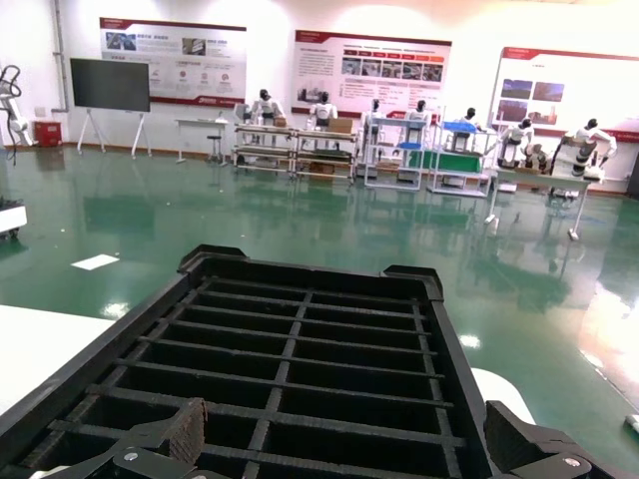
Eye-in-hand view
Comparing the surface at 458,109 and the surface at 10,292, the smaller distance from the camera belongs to the surface at 10,292.
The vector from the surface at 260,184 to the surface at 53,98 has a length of 379 cm.
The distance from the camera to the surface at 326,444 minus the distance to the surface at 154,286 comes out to -201 cm.
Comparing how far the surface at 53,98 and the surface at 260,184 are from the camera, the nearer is the surface at 260,184.
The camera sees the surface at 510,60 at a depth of 557 cm.
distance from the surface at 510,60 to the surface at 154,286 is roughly 572 cm
